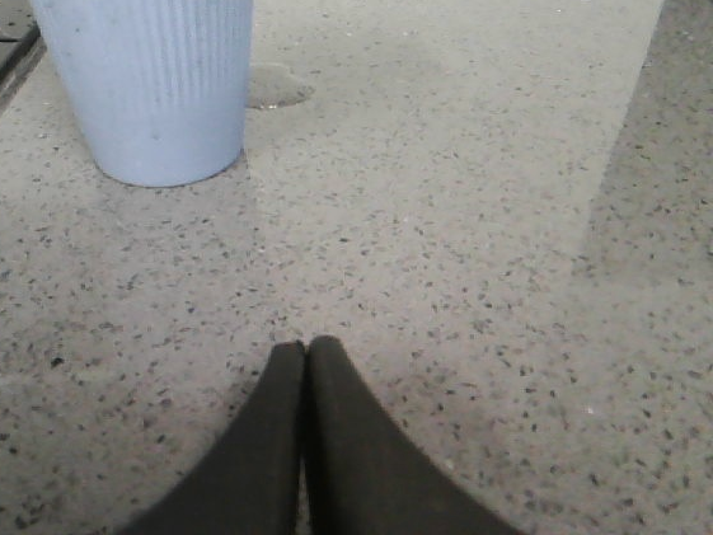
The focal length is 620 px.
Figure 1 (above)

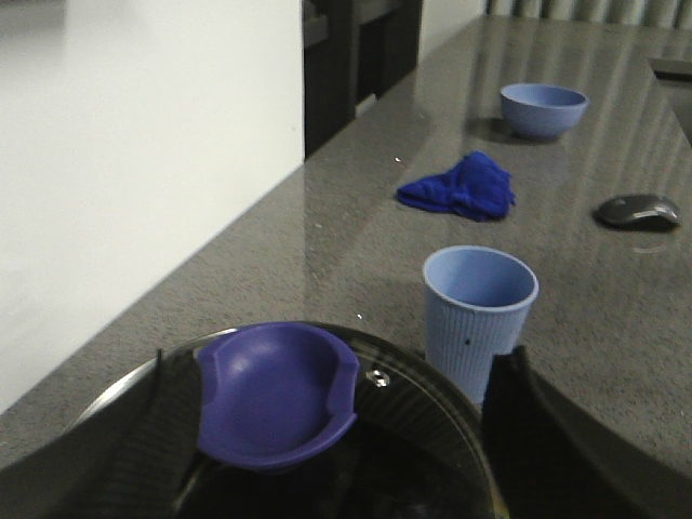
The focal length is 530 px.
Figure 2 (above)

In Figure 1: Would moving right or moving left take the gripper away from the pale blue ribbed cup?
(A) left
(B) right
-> (B)
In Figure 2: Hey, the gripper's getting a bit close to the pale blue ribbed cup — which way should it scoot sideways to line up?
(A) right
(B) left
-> (A)
